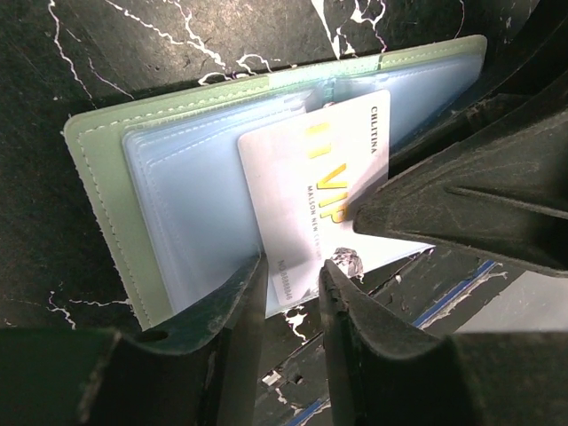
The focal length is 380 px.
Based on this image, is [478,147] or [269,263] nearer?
[478,147]

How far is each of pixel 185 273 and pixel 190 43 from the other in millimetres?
74

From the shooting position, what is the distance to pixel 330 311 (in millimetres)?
97

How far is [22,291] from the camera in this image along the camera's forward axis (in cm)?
11.8

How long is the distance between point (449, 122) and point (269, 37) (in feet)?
0.24

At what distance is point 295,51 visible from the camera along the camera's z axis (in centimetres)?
12.2

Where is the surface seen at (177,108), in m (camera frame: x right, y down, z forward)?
(-0.030, -0.030, 0.110)

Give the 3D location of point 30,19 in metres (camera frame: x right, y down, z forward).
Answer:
(-0.057, -0.044, 0.087)

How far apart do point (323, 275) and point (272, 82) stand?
64 millimetres

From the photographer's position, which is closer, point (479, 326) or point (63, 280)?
point (63, 280)

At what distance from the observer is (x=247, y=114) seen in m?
0.12

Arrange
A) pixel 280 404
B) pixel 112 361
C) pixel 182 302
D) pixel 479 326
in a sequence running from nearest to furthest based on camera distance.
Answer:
pixel 112 361
pixel 182 302
pixel 280 404
pixel 479 326

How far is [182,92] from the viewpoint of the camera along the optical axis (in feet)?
0.36

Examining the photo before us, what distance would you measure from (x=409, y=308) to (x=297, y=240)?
0.462 ft

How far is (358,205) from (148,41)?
9.3 cm

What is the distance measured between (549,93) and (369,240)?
85 mm

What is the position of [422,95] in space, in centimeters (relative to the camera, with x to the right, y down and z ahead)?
(5.4, -4.6, 14.7)

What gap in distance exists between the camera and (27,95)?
0.309ft

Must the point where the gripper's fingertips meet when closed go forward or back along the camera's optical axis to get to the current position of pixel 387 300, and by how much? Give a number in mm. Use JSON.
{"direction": "forward", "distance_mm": 86}

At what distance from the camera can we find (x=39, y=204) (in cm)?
10.8

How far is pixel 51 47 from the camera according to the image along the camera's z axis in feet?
0.30

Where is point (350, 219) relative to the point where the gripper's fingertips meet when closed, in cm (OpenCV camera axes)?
(2.5, -1.6, 0.6)

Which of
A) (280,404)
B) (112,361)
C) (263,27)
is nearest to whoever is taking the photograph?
(112,361)

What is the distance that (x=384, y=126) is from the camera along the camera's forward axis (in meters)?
0.14

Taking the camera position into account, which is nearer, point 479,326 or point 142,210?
point 142,210

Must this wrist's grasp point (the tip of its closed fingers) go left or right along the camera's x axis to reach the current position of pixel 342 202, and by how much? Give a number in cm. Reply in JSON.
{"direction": "right", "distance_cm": 2.0}

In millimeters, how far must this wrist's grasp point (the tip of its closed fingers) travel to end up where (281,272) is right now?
9
